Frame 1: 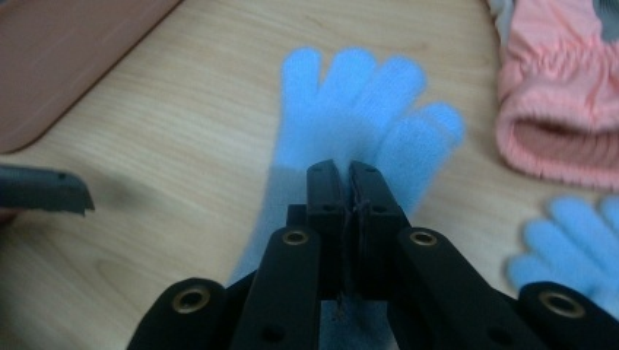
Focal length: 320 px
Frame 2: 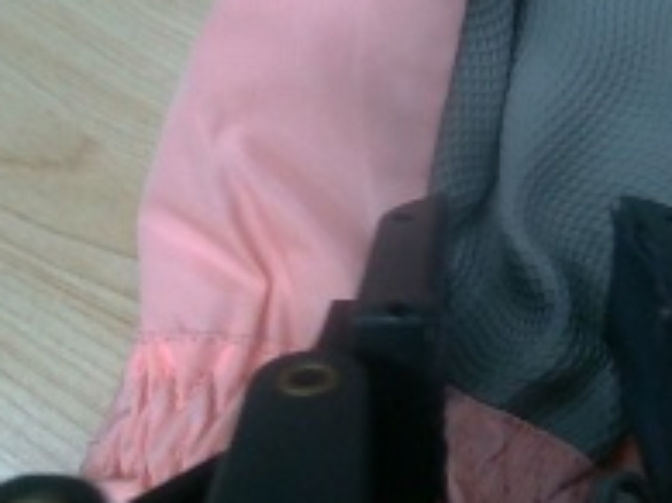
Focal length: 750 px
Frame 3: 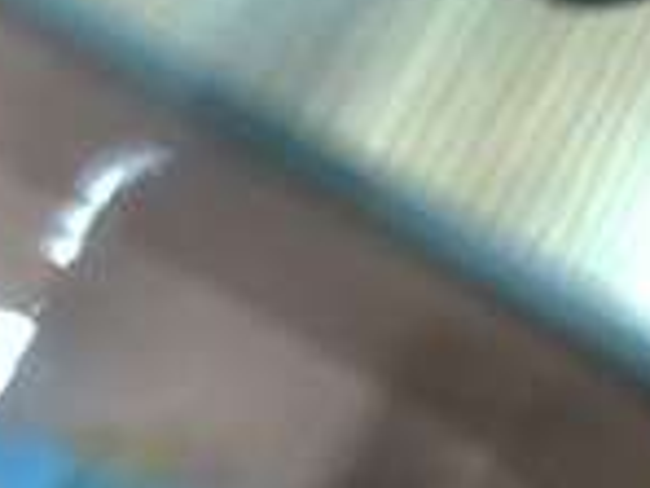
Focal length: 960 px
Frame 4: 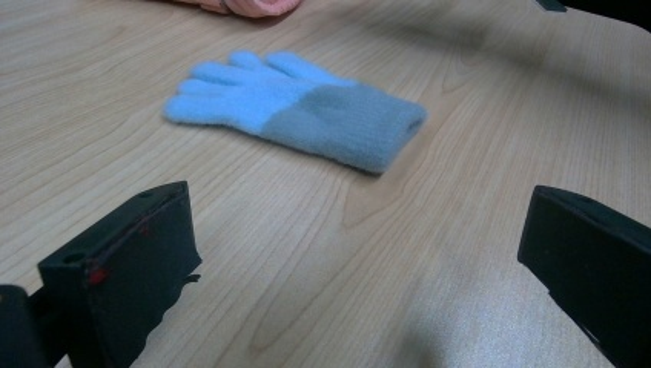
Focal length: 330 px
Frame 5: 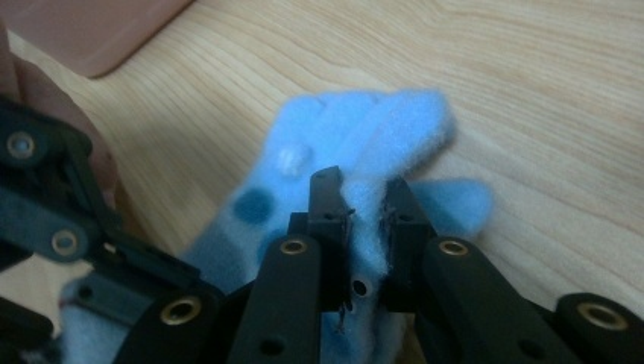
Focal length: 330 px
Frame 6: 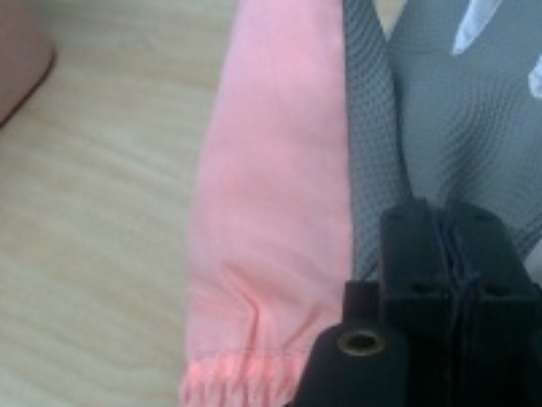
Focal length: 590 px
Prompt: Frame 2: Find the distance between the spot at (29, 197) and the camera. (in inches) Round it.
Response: Somewhere near 6 inches.

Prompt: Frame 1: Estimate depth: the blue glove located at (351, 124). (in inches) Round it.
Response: About 8 inches.

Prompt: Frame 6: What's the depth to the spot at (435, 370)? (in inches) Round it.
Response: 3 inches, roughly.

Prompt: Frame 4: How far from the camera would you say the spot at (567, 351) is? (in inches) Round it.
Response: I'd say 5 inches.

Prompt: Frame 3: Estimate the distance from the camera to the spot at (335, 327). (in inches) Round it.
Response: Its depth is about 8 inches.

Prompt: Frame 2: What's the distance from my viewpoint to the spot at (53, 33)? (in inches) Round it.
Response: About 7 inches from the camera.

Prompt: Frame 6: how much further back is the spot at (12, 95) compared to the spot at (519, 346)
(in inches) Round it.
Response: Around 10 inches, I think.

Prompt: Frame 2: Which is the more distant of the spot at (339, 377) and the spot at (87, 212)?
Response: The spot at (87, 212) is the more distant one.

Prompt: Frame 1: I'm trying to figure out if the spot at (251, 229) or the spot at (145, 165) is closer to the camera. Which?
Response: Pretty sure it's the spot at (251, 229).

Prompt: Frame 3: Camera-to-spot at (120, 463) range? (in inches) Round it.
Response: Approximately 7 inches.

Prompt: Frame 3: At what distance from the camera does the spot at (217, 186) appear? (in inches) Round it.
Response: Around 8 inches.

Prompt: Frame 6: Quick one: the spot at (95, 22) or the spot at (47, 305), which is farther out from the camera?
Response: The spot at (95, 22) is further.

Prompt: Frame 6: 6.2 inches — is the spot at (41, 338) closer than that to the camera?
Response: no

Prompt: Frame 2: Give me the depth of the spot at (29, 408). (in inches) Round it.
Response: It's roughly 6 inches from the lens.

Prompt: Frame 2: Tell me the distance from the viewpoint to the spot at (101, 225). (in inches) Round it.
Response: Looks like 6 inches.

